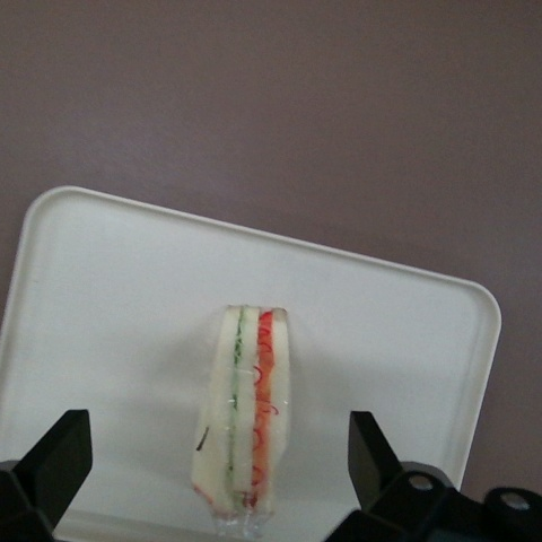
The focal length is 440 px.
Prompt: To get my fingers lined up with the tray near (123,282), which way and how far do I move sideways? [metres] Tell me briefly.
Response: It's 0.089 m to the left.

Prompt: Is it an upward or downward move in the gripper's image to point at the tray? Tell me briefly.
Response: The answer is up.

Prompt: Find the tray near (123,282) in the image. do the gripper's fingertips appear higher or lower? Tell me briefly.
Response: The gripper's fingertips are lower in the image.

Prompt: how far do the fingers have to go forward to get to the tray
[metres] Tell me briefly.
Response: Still 0.182 m.

